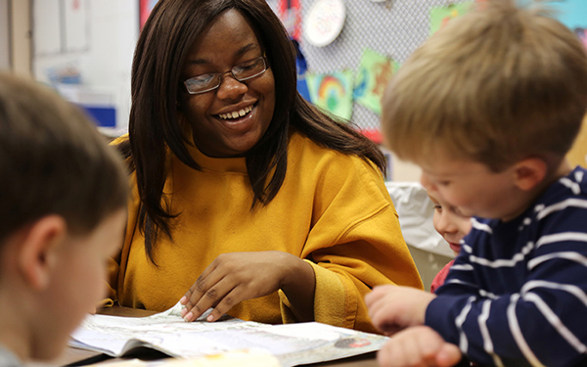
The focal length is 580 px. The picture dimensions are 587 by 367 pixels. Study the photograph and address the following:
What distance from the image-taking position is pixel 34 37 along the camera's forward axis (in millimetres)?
3715

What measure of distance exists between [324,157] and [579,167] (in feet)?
1.93

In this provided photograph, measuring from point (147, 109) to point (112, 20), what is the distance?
7.97ft

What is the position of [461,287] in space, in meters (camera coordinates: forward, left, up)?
(0.61, -0.18, -0.11)

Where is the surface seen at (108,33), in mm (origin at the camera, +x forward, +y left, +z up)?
(3283, 1056, 853)

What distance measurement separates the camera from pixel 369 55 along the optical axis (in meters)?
2.08

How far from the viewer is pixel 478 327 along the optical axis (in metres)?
0.51

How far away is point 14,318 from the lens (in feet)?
1.33

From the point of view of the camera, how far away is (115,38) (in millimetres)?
3246

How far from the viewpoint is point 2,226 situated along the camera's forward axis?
38cm

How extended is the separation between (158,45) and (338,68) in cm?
124

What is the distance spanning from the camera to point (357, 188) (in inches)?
41.9

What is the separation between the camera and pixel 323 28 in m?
2.24

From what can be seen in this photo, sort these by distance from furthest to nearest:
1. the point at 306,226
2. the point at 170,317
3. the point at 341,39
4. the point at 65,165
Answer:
1. the point at 341,39
2. the point at 306,226
3. the point at 170,317
4. the point at 65,165

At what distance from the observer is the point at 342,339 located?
27.5 inches

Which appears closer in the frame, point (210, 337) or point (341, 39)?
point (210, 337)

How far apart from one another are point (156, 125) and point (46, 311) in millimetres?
695

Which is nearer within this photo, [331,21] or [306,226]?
[306,226]

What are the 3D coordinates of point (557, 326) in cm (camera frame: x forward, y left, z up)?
(48, -22, -12)

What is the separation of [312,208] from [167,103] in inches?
13.1

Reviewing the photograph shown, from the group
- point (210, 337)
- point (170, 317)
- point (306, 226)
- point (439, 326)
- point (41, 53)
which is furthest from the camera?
point (41, 53)

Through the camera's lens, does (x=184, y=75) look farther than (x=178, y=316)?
Yes

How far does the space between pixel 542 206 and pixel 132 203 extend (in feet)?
2.71
